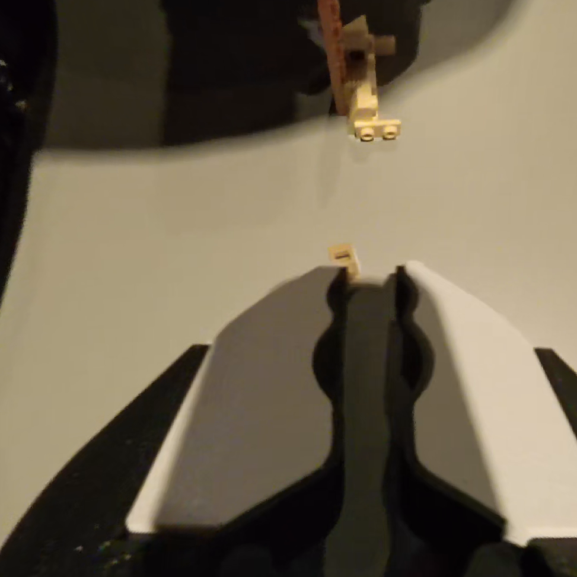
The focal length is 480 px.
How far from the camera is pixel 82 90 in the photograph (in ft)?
0.667

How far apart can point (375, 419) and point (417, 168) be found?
8.9cm

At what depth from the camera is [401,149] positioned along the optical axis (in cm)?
16.9

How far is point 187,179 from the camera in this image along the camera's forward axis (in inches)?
7.26

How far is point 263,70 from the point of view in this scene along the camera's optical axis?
0.189 m

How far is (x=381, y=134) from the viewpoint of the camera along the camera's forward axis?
169mm

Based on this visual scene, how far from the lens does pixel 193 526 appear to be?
0.066 m

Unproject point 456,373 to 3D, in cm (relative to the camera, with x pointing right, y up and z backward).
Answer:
(3.2, -1.6, -8.4)

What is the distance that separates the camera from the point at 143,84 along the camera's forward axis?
19.9cm

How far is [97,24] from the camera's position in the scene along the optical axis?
21.0 cm

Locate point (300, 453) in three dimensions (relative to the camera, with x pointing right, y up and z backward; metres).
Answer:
(0.003, -0.025, -0.073)

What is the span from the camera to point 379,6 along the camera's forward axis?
7.30 inches

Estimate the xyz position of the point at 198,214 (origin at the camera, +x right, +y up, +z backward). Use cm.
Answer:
(-2.9, 2.6, -18.0)
